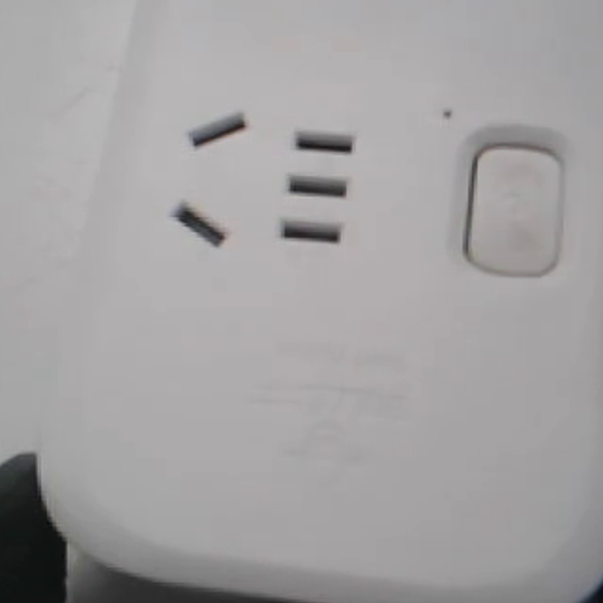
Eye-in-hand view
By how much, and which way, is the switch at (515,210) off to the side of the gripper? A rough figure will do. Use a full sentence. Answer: The left/right gap between the gripper fingers and the switch at (515,210) measures 2 cm right.
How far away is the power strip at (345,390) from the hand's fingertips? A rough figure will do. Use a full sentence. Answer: Measured at the fingertips, my distance to the power strip at (345,390) is 3 cm.
